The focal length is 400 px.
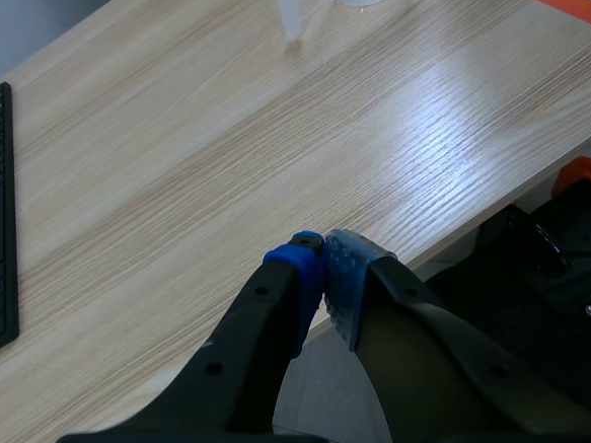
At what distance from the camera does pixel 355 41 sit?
0.367m

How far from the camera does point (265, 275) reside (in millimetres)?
96

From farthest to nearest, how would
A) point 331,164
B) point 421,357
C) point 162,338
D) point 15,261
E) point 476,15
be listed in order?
1. point 15,261
2. point 476,15
3. point 331,164
4. point 162,338
5. point 421,357

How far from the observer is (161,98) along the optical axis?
42.5 cm

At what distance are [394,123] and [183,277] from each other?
19.9 centimetres

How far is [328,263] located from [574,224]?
0.439 m

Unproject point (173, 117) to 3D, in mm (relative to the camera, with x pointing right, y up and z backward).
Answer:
(-123, 105, -403)

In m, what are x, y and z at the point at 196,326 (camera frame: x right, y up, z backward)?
(-0.070, -0.074, -0.277)

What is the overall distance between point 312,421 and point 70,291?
75.5 cm

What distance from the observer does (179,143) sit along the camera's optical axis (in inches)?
14.94

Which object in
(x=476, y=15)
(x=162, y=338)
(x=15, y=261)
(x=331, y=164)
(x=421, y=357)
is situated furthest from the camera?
(x=15, y=261)

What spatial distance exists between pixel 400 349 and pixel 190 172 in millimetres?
303

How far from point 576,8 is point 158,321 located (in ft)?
1.275

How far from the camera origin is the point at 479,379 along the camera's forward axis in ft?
0.203

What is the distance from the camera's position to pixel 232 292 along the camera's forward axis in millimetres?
281

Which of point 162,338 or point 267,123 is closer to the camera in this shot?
point 162,338

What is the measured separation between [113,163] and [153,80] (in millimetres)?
114

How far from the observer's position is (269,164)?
328mm

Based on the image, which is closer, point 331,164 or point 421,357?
point 421,357

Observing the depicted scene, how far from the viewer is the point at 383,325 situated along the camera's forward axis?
91mm

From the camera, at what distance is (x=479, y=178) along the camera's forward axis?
261mm

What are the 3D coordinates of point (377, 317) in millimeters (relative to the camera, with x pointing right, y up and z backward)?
(20, -23, -94)
